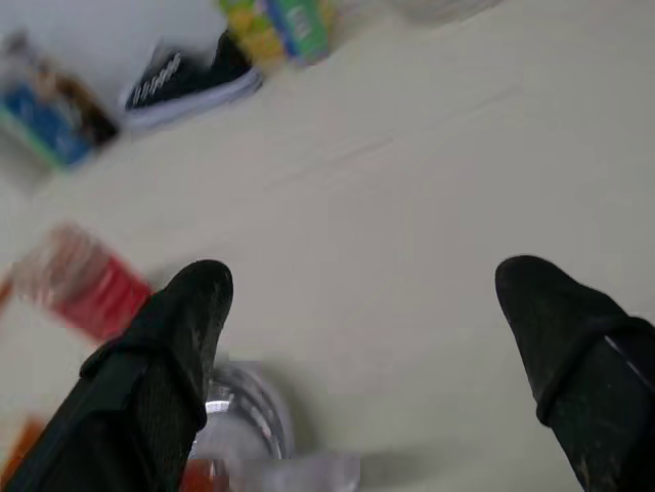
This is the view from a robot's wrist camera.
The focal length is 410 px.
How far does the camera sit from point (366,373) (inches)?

Approximately 7.8in.

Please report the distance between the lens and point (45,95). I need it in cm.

57.7cm from the camera.

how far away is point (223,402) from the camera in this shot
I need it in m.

It's 0.204m away.

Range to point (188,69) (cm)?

55.0cm from the camera.

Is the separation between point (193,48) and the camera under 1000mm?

yes

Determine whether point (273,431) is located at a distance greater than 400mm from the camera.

no

